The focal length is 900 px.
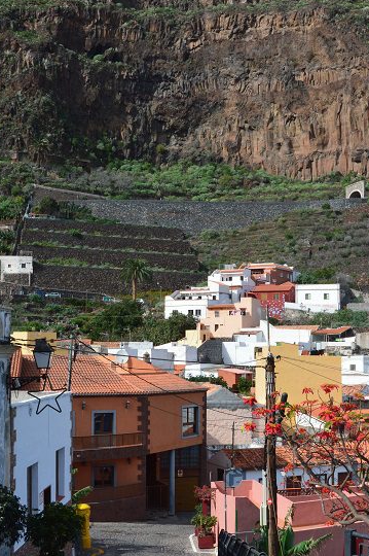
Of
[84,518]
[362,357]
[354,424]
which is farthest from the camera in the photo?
[362,357]

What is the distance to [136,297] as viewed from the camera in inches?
2943

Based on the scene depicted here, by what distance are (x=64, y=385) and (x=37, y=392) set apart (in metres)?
10.4

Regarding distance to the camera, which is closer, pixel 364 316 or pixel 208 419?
pixel 208 419

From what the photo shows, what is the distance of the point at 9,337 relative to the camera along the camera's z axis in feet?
42.8

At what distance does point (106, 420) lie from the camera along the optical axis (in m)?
28.8

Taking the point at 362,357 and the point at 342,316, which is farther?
the point at 342,316

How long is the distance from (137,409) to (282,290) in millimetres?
42275

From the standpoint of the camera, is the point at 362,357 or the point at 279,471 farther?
the point at 362,357

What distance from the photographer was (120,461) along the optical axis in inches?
1140

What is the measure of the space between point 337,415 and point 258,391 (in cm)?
2418

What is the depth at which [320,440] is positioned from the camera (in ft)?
49.2

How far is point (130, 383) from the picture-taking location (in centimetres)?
2985

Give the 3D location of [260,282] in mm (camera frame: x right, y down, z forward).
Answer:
(6275, 399, 74040)

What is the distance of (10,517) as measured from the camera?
372 inches

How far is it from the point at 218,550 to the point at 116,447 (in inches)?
398

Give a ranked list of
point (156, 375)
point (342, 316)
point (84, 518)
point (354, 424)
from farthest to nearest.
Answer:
point (342, 316), point (156, 375), point (84, 518), point (354, 424)

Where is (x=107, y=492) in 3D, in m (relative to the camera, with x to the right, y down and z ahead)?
(-2.42, 6.75, 28.32)

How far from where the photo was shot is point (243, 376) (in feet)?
153

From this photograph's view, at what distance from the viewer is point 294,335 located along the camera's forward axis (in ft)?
186

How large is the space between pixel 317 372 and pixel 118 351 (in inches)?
436

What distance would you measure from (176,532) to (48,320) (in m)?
40.1

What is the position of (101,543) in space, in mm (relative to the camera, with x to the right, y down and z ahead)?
(-2037, 6485, 21989)
